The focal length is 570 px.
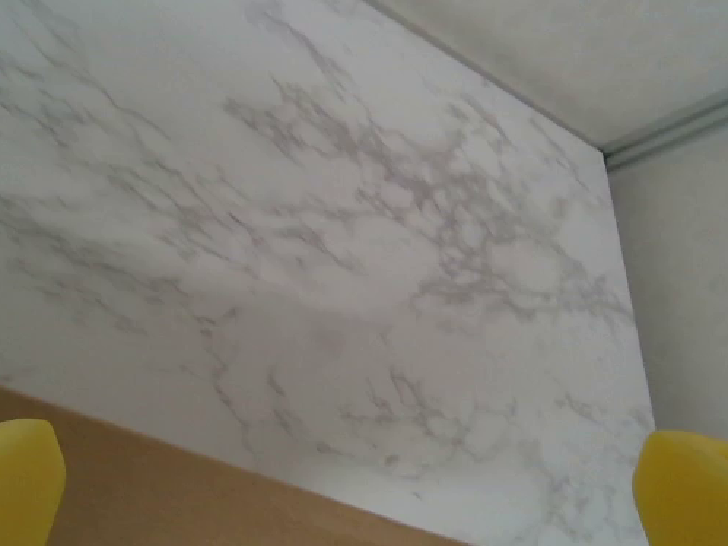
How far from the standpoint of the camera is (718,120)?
722mm

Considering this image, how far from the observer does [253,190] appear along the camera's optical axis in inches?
14.66

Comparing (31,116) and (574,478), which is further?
(574,478)

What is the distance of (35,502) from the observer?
3.42 inches

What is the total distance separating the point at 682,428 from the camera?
0.688m

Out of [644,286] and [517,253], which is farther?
[644,286]

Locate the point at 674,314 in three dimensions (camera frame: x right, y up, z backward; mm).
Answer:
(388, -52, -723)

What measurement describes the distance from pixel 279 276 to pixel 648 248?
589 millimetres

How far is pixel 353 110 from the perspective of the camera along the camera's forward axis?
18.18 inches

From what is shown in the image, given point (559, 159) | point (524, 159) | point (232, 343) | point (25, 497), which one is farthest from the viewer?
point (559, 159)

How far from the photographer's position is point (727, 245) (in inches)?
27.48

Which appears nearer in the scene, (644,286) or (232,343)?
(232,343)

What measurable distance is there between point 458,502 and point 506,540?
0.061m

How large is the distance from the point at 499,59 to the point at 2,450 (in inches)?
25.70

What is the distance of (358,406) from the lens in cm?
38.0

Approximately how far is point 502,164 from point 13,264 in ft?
1.522

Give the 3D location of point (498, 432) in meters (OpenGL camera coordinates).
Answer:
(0.109, -0.131, -0.469)

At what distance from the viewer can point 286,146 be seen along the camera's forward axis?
40.3 centimetres

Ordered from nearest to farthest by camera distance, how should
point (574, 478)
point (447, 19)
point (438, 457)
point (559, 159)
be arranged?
point (438, 457) → point (574, 478) → point (447, 19) → point (559, 159)

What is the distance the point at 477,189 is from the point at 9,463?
50.9 cm

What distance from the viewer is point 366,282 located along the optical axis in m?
0.418

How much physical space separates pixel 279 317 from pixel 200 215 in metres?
0.079

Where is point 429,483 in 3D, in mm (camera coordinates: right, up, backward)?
(46, -149, -402)
